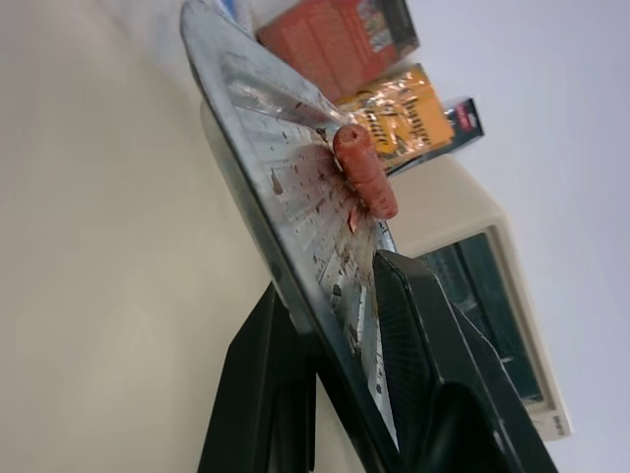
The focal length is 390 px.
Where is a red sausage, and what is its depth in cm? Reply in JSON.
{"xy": [355, 152], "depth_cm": 13.1}
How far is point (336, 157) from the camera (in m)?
0.138
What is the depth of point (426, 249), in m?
0.352
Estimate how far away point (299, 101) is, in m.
0.121
